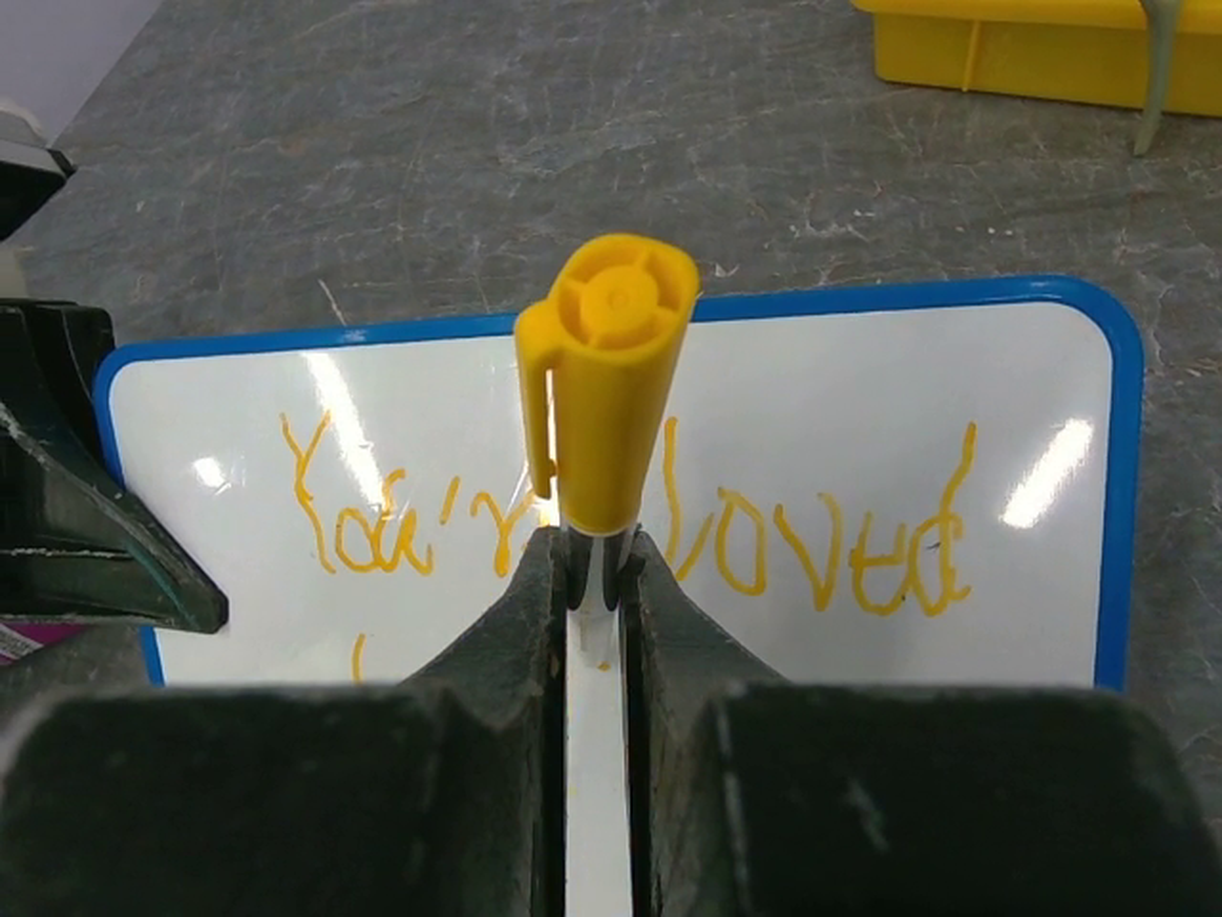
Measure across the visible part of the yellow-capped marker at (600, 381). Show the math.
Actual size ≈ 1.4 cm
Opposite edges: (518, 359), (665, 399)
Apparent size = √((665 − 518)² + (399 − 359)²) = 152 px
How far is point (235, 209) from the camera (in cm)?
50.1
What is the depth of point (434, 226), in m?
0.441
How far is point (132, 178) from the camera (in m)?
0.553
